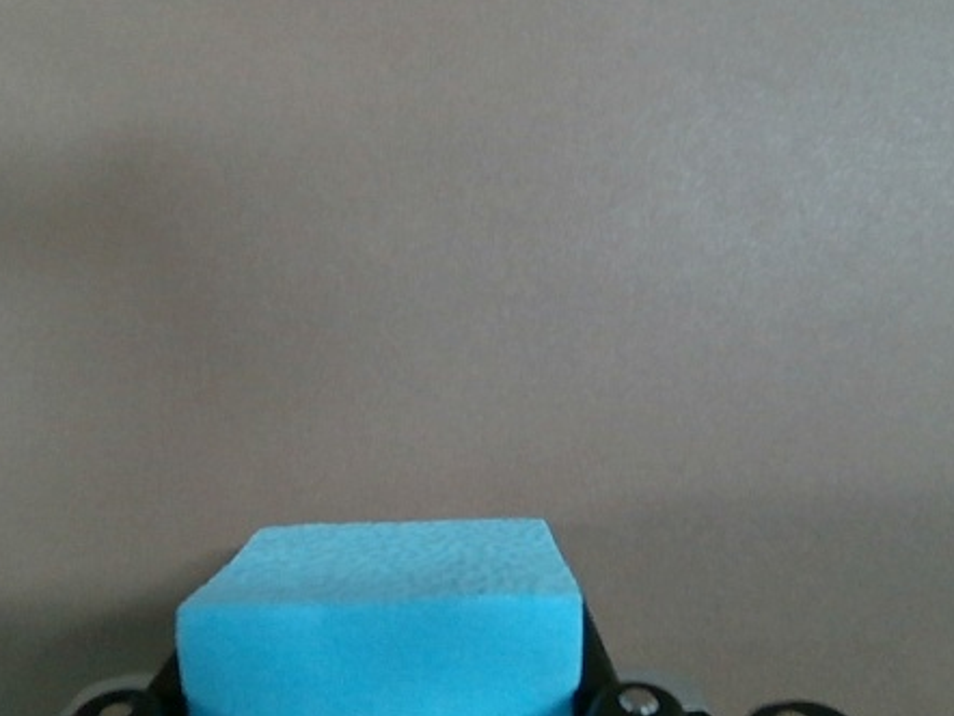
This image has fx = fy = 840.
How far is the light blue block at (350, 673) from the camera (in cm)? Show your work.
Actual size ≈ 5.7 cm
Endpoints: (182, 673), (579, 673)
Apparent size = 579 − 182 = 397 px
Distance from the camera = focal length × actual size / apparent size = 840 × 5.7 / 397 = 12.1 cm
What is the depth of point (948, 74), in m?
0.212
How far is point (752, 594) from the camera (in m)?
0.200
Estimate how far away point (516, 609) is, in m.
0.115
